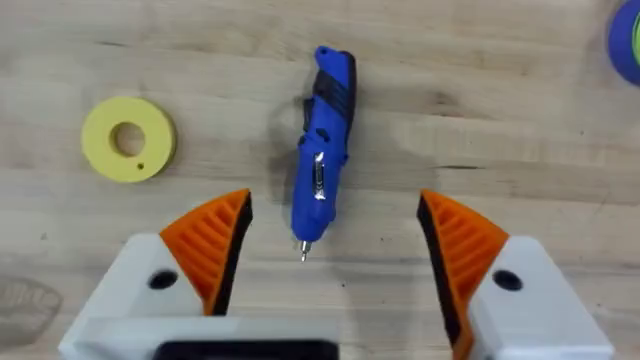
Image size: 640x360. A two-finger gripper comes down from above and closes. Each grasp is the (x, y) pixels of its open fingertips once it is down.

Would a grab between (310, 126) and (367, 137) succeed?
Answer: No

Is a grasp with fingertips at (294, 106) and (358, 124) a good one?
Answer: Yes

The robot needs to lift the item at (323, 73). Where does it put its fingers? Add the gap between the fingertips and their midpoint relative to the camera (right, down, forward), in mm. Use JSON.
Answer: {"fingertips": [[287, 142], [355, 152]], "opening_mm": 76, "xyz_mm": [-2, -30, 402]}

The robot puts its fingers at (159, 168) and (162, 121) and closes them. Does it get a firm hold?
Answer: No

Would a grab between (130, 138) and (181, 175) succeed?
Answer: Yes

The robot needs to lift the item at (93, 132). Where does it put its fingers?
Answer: [[134, 141], [142, 188]]

